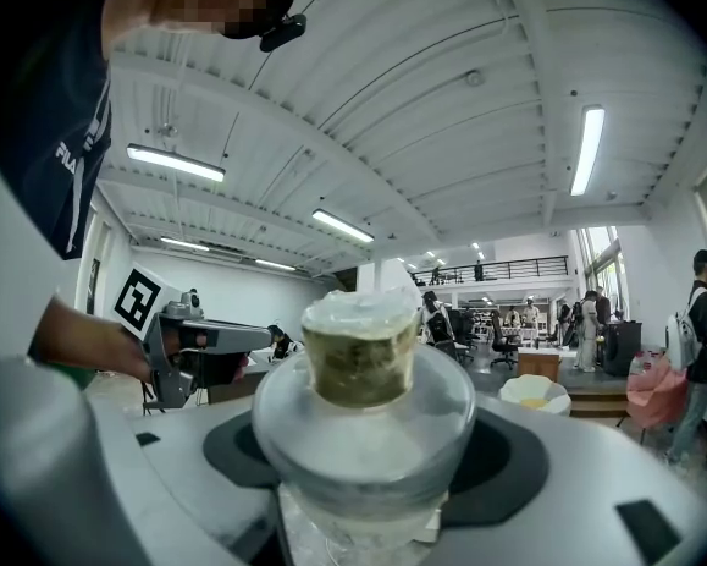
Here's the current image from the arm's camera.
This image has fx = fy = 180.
From the look of it, the point at column 205, row 238 is 3.82 m from the camera.
From the look of it, the point at column 535, row 360 is 1.72 m from the camera.
Measured from the camera, the point at column 497, row 193 is 2.02 m away.
Comparing how far the point at column 460, row 208 and the point at column 287, row 273 are from the camera, the nearer is the point at column 460, row 208.
